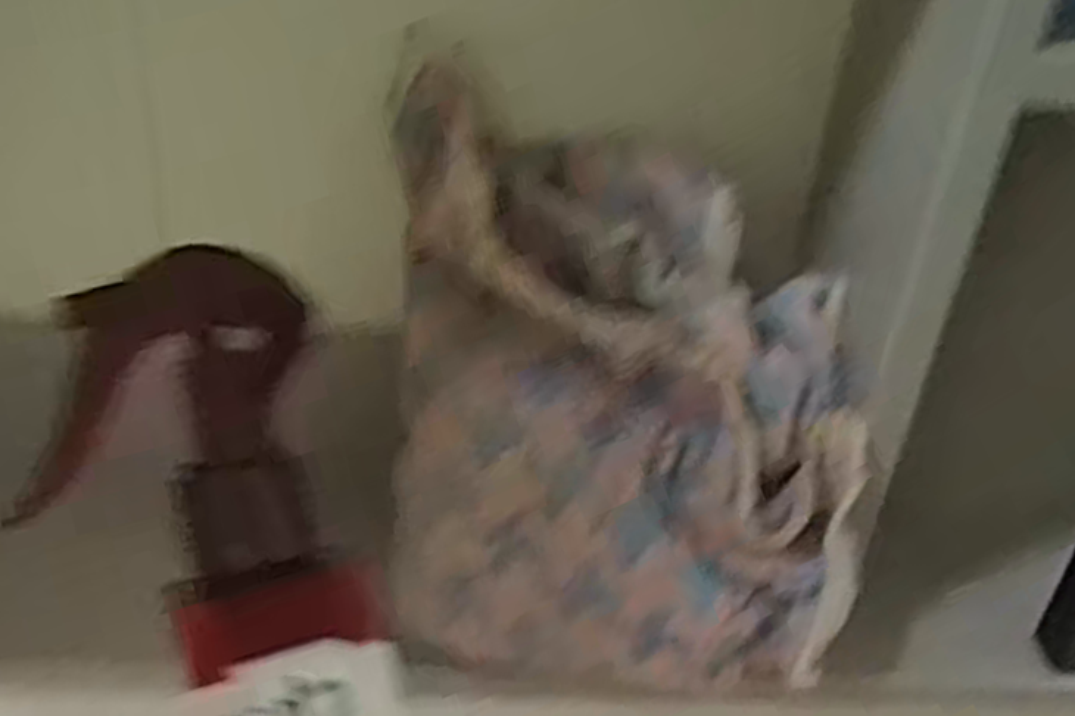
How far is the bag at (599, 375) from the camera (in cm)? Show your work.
Endpoints: (626, 141), (630, 684)
Actual span ≈ 18.5 cm
Span in the image = √((630 - 626)² + (684 - 141)²) = 543 px
Focal length ≈ 1140 px
Depth = focal length × actual span / span in the image = 1140 × 18.5 / 543 = 38.8 cm
